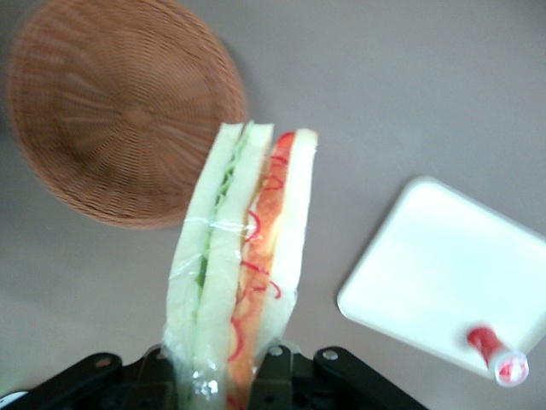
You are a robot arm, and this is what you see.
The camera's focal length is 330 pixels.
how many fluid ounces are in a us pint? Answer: there are 16 us fluid ounces in a us pint.
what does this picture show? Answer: a gripper is holding a wrapped sandwich over a grey surface with a round wicker basket, a flat white tray and a small red and clear object on it.
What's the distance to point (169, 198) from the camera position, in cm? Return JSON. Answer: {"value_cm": 47.8}
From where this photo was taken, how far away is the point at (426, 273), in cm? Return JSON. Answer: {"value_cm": 55.3}
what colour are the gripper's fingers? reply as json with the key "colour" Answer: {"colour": "black"}
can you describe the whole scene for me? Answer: the camera looks down on a plain grey surface, with a sandwich in clear wrap held by the gripper in the middle. a round woven basket sits at the upper left, and a white tray with rounded corners is on the right. a small red and clear object is by the tray's lower edge.
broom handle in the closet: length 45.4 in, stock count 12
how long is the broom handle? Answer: 45.4 in
